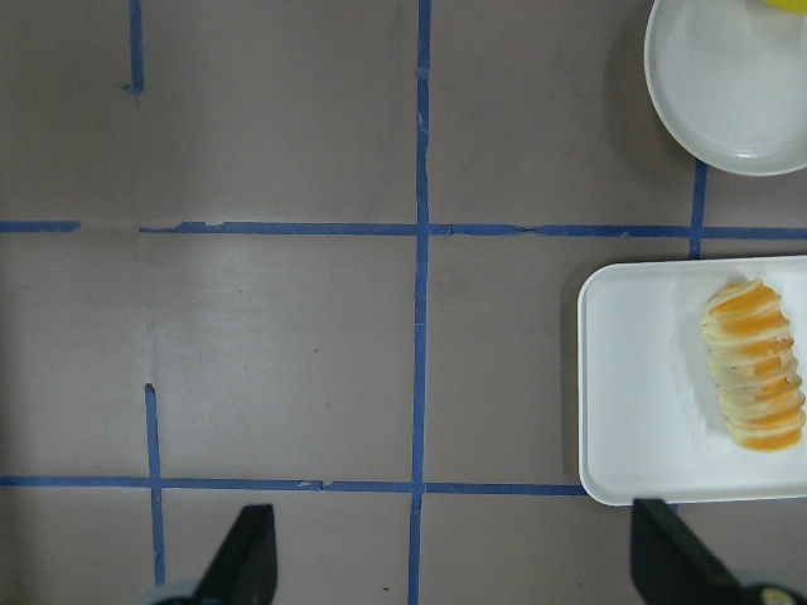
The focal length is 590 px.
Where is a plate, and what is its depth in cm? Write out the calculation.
Position in the image: (653, 437)
Opposite edges: (692, 261), (694, 500)
Size in pixels = sqrt((694 - 692)^2 + (500 - 261)^2) = 239 px
Actual size ≈ 22.1 cm
Depth = focal length * actual size / size in pixels = 590 * 22.1 / 239 = 54.6 cm
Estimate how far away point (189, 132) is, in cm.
50.3
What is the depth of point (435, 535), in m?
0.553
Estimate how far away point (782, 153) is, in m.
0.490
